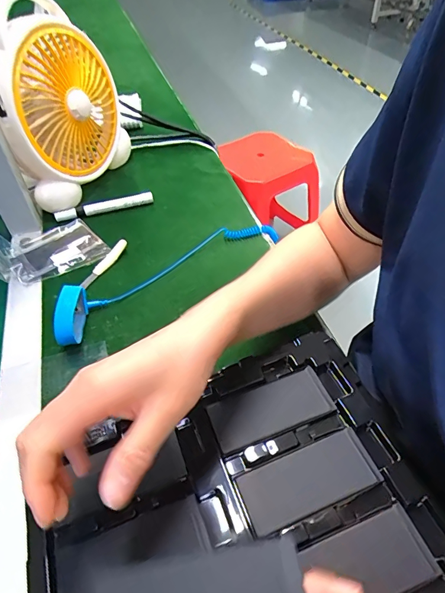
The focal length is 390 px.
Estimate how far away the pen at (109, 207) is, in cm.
58.3
